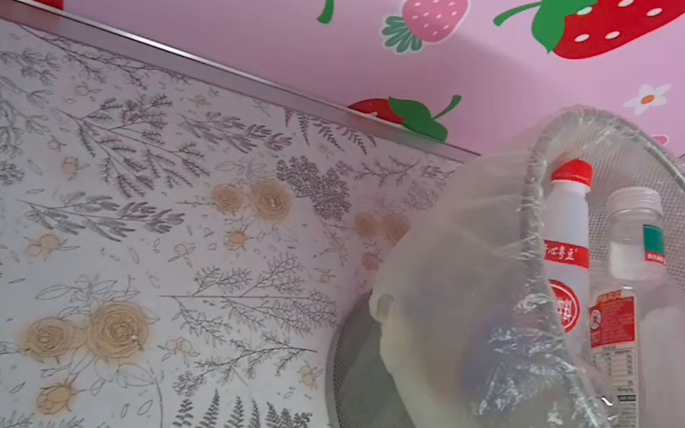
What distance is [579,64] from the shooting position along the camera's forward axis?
1.947 ft

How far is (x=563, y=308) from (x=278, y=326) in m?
0.254

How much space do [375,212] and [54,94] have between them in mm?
296

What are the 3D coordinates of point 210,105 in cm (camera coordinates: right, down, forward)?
(-12.0, -9.6, 54.3)

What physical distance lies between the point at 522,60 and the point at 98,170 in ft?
1.424

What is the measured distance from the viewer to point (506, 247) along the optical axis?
0.257 metres

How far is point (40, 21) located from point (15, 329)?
0.811 feet

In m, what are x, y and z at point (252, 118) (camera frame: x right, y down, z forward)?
(-0.084, -0.089, 0.560)

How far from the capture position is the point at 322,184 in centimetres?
56.5

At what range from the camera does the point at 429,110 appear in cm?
65.5

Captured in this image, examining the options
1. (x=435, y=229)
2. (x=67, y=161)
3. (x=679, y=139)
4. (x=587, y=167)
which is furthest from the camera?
(x=679, y=139)

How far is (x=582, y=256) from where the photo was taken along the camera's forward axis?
0.339 metres

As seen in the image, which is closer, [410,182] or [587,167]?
[587,167]

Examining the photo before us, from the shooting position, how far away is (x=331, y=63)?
577mm

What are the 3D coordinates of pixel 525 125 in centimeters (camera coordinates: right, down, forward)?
(25.4, -11.4, 69.7)

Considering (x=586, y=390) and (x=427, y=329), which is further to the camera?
(x=427, y=329)

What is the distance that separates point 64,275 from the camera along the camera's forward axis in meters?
0.428

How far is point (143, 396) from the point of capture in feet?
1.369

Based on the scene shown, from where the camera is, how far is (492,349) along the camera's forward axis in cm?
23.9

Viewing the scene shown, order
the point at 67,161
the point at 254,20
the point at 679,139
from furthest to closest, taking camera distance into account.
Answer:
1. the point at 679,139
2. the point at 254,20
3. the point at 67,161

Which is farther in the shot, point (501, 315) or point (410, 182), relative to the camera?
point (410, 182)

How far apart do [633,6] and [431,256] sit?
418 mm

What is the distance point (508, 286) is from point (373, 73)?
1.282 feet
